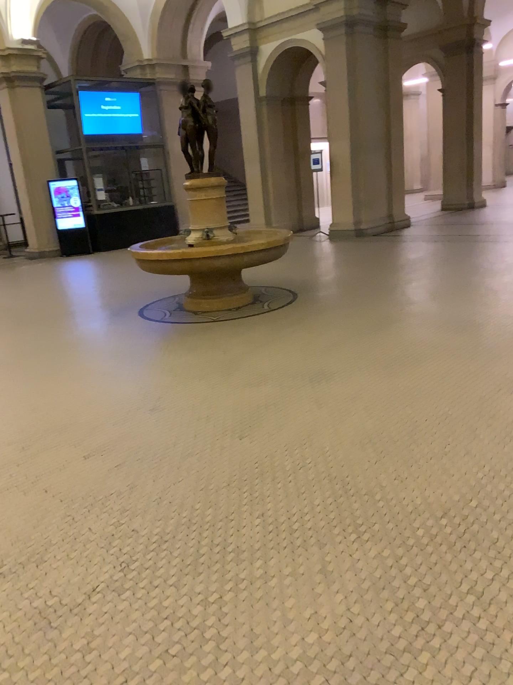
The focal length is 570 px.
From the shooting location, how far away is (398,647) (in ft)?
5.82

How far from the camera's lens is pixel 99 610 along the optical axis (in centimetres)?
205

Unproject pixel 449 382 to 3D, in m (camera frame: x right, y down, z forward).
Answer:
(1.30, 0.32, 3.82)

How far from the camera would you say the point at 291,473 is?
2855mm

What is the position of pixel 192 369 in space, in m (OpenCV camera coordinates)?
(-0.51, 0.28, 4.59)

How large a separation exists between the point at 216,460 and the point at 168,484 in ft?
1.03

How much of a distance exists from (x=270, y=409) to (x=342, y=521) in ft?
4.36

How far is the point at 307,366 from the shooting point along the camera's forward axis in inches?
174

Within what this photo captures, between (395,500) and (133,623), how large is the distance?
1.22 m

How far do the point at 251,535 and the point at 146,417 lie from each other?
155 centimetres

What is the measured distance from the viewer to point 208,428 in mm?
3486

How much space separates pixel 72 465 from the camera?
3.17 m

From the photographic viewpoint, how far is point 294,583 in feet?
6.84

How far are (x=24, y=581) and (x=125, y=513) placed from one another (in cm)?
52

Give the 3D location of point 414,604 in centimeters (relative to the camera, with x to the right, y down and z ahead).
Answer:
(54, 92, 193)

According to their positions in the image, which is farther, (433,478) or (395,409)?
(395,409)

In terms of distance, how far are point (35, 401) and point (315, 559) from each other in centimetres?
279

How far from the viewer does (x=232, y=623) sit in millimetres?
1928

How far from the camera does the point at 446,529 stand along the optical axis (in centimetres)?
230
